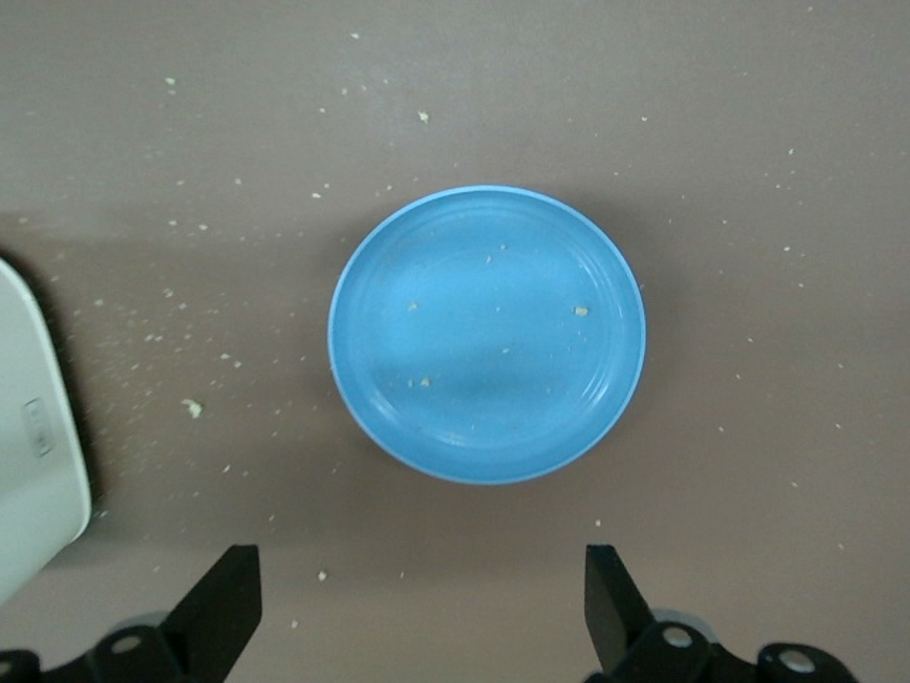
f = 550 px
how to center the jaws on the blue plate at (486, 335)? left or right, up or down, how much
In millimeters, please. 28 millimeters to the right, 52 millimeters up
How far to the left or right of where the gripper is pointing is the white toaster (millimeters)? 260 millimeters to the left
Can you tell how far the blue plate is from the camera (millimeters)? 364 millimeters
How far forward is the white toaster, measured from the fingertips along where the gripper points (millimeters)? 177 millimeters
